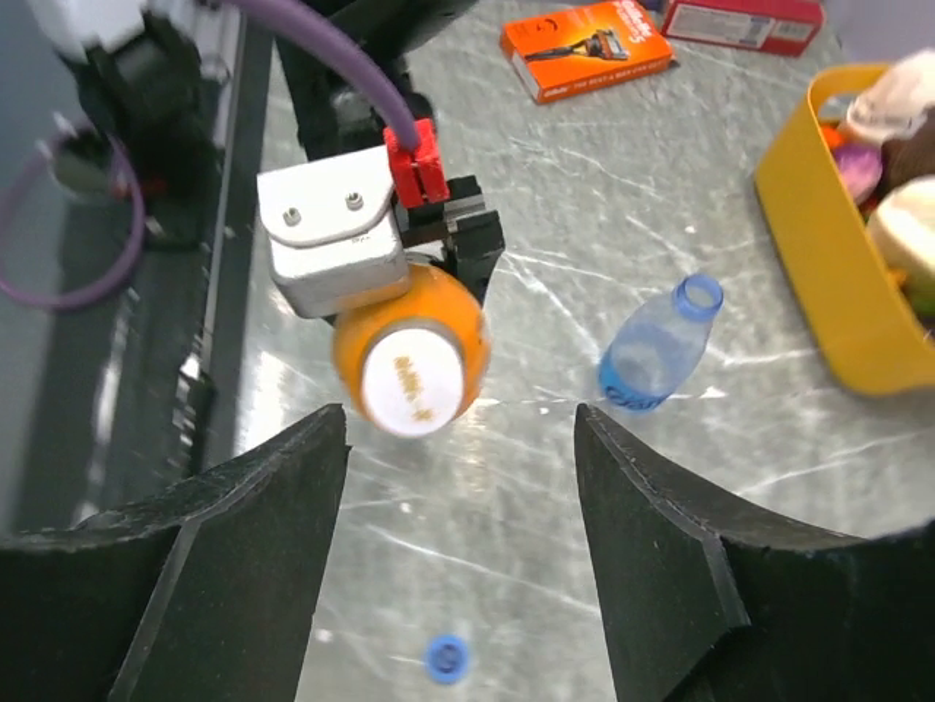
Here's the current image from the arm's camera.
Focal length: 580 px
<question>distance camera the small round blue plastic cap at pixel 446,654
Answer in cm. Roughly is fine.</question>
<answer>42 centimeters.</answer>
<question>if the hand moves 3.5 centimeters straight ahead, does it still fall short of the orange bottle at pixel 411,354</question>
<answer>No.</answer>
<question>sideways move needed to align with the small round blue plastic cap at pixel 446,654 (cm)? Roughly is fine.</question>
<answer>2 centimeters left.</answer>
